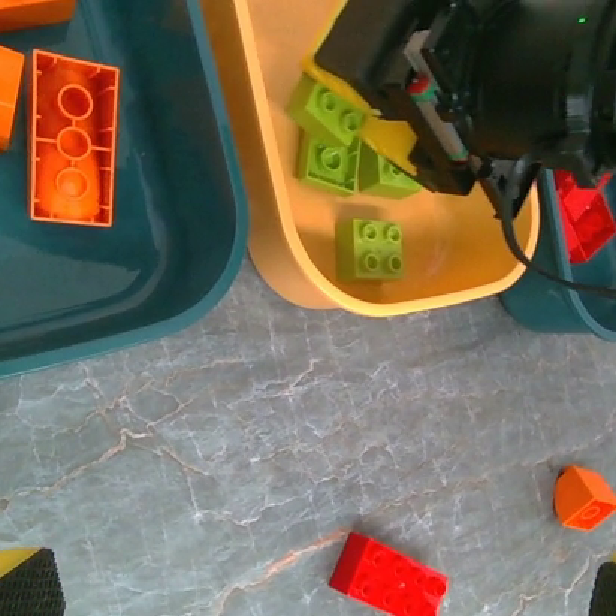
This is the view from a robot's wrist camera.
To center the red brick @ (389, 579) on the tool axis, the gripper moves thirty-five millimetres to the right and one hundred seventy-four millimetres down.
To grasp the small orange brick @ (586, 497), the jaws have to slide right.
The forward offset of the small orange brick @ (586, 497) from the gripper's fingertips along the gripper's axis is two hundred fifty millimetres.
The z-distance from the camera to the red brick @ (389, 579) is three hundred eighteen millimetres.
